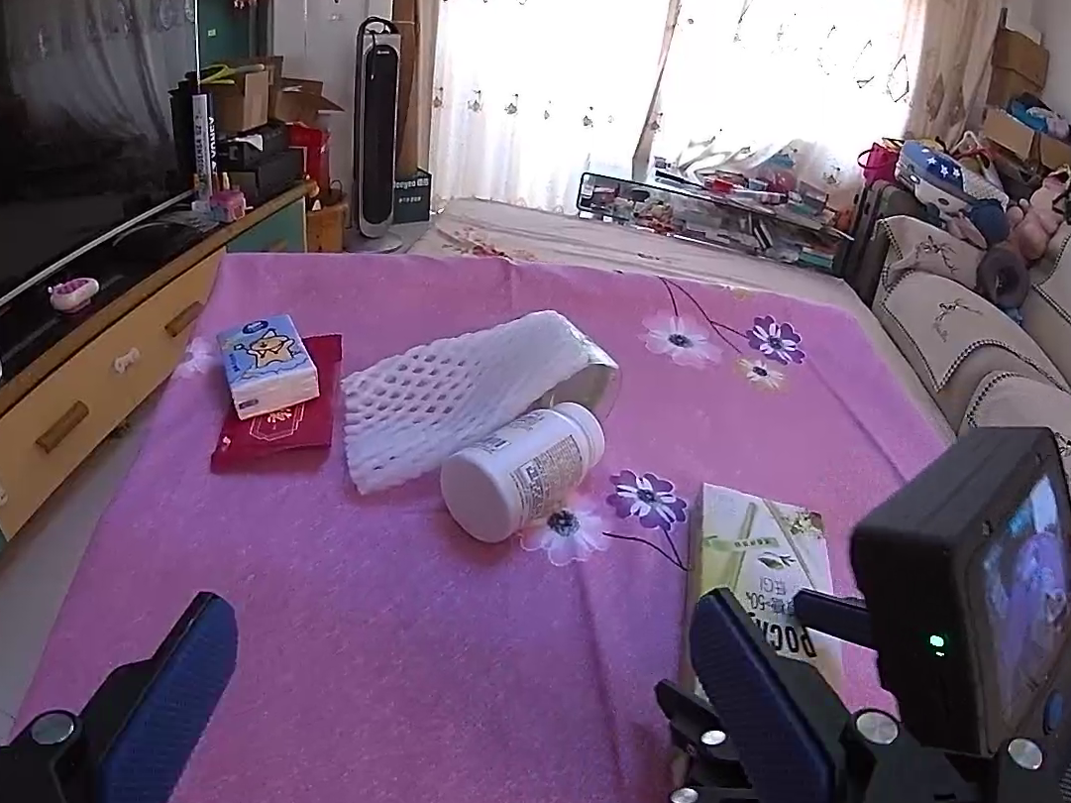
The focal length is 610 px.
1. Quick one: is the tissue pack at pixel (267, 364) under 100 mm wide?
yes
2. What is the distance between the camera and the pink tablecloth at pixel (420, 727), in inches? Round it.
9 in
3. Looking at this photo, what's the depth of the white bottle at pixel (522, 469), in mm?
278 mm
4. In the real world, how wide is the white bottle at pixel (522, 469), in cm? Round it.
5 cm
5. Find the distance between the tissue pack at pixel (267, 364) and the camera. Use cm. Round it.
35 cm
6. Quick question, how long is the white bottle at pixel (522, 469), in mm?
92 mm
